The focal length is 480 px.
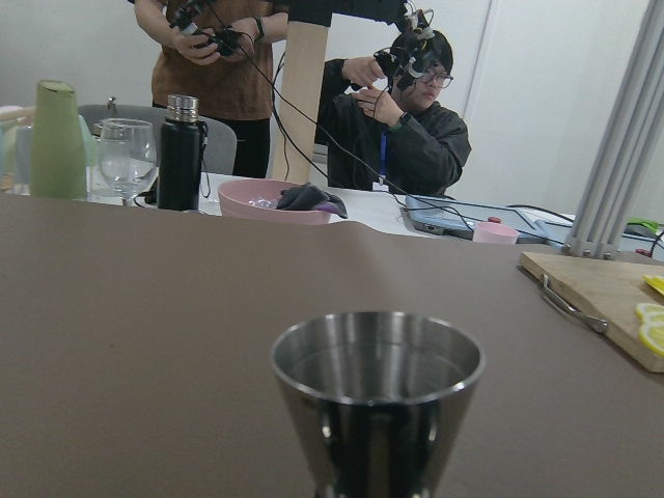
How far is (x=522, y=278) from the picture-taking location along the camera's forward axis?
57.7cm

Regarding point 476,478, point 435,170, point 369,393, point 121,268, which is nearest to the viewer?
point 369,393

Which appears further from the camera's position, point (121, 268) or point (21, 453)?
point (121, 268)

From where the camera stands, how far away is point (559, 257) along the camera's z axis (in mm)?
615

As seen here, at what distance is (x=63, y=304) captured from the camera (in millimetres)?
373

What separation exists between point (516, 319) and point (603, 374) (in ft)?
0.304

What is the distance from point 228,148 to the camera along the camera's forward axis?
1319 mm

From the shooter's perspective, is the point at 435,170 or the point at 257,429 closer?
the point at 257,429

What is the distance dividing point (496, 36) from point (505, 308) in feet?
7.756

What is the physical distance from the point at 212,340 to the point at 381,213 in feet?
2.754

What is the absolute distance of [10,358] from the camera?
0.998 ft

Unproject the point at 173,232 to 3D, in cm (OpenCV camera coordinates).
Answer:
(-18.0, -2.1, 54.6)

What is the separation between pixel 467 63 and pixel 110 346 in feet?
8.310

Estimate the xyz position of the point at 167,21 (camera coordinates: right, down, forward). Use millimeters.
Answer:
(-498, -696, 1453)

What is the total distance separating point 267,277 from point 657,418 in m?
0.339

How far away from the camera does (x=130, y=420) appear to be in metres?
0.270

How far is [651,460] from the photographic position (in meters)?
0.304

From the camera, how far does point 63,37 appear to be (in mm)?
2156

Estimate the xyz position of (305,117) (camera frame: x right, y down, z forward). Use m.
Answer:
(-0.066, -0.325, 1.171)

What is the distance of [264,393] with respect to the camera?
30.9cm

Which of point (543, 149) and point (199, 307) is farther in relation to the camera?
point (543, 149)

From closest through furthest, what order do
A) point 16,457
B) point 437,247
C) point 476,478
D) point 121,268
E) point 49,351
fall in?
point 16,457, point 476,478, point 49,351, point 121,268, point 437,247

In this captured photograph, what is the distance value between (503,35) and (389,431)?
2.729 meters
